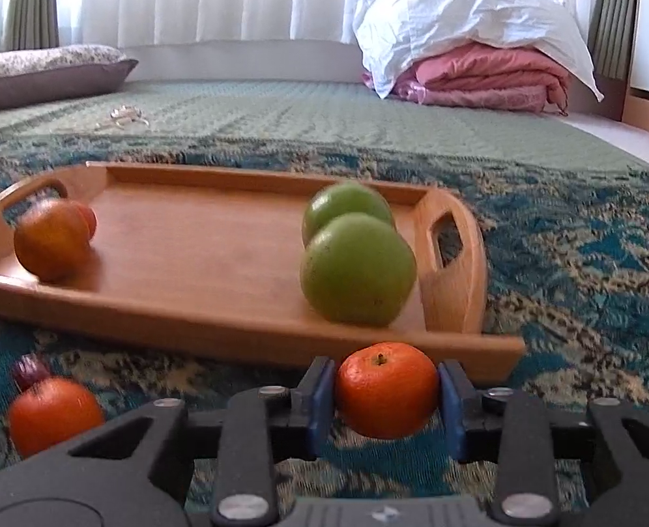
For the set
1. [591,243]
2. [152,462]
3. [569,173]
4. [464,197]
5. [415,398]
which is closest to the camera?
[152,462]

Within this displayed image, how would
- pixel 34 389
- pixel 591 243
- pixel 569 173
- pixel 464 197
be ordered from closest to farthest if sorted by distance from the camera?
1. pixel 34 389
2. pixel 591 243
3. pixel 464 197
4. pixel 569 173

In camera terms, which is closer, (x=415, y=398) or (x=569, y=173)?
(x=415, y=398)

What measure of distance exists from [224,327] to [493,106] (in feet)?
4.279

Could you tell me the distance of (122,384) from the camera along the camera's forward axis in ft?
0.706

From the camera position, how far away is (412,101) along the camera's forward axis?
1.332 metres

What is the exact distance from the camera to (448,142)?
816 mm

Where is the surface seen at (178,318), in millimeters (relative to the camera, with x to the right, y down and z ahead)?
(-70, 26, 224)

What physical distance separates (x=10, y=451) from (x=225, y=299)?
0.494ft

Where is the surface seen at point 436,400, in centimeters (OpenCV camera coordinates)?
(2.9, 3.7, 12.4)

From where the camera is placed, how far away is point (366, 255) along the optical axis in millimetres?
229

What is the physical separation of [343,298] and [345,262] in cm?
1.7

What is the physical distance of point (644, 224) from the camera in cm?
45.5

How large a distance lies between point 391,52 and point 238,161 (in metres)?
0.933

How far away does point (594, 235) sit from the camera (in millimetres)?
389

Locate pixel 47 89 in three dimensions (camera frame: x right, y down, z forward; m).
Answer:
(-0.850, -0.505, 1.225)

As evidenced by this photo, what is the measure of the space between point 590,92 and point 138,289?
174.8cm

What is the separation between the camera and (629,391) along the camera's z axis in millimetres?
208

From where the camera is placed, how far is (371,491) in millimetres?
166

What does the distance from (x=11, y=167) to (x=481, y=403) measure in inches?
25.28

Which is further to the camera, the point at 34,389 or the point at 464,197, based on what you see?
the point at 464,197

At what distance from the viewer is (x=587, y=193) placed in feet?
1.820

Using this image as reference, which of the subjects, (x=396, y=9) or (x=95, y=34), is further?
(x=95, y=34)
